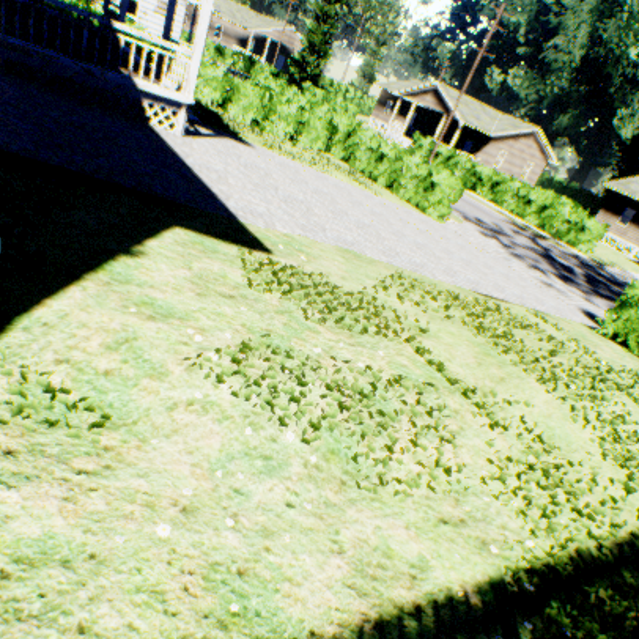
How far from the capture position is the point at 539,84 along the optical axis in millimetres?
86893

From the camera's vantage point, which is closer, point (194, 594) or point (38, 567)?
point (38, 567)

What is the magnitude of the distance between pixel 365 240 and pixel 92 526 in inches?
433

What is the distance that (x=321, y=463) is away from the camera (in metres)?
4.44

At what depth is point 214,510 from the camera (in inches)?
140

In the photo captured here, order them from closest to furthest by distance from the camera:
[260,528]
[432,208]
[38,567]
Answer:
1. [38,567]
2. [260,528]
3. [432,208]

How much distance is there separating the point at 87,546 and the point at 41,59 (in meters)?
12.1

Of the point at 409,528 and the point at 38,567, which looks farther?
the point at 409,528

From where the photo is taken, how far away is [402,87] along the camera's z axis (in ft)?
225

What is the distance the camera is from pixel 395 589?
142 inches

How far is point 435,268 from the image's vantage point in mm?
14182

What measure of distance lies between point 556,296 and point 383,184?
11.4 m

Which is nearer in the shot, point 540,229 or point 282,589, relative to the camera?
point 282,589

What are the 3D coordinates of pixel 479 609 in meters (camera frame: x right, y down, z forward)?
(1.26, 2.29, 3.75)

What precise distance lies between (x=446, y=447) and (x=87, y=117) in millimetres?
9942

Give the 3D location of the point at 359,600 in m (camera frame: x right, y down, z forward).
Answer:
(0.29, 2.01, 3.38)

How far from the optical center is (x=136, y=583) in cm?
276

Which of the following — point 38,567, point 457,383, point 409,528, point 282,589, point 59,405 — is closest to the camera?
point 38,567

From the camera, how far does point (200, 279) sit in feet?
20.6

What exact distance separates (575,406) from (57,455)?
7223 millimetres

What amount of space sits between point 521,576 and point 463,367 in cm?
351

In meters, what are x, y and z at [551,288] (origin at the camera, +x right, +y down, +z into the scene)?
(9.77, -1.16, 22.22)

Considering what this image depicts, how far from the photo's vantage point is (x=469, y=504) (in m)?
5.00
